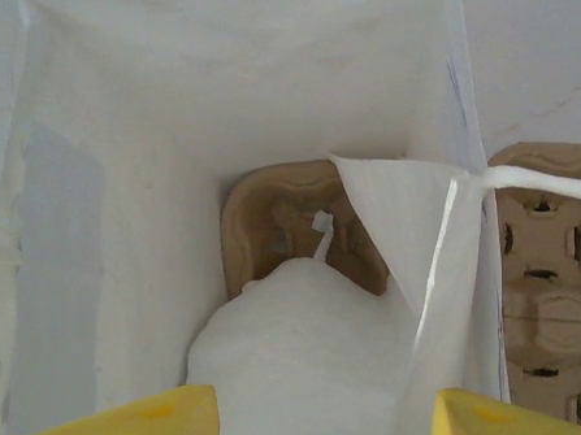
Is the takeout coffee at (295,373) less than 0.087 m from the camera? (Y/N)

N

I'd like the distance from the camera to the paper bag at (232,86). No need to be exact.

0.19 m

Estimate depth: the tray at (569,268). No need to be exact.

0.33 m

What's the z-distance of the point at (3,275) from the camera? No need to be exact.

0.13 m

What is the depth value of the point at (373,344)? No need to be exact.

0.21 m

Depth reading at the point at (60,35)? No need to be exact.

0.15 m

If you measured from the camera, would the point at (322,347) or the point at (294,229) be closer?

The point at (322,347)

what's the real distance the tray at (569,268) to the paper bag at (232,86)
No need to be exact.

0.26 m

